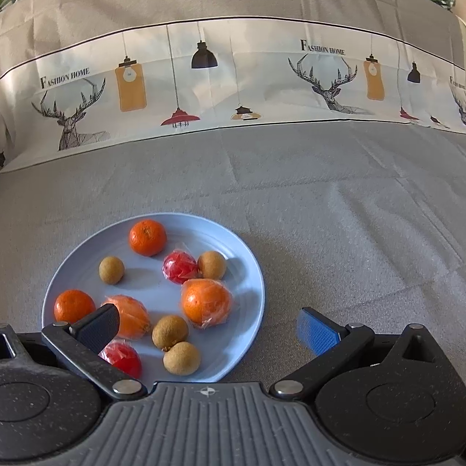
farthest of the blue plate and the grey cloth: the grey cloth
more remote of the deer-print sheet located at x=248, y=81 and the fruits: the deer-print sheet
the wrapped orange depth from viewpoint: 205 mm
estimated width of one of the fruits: 41 mm
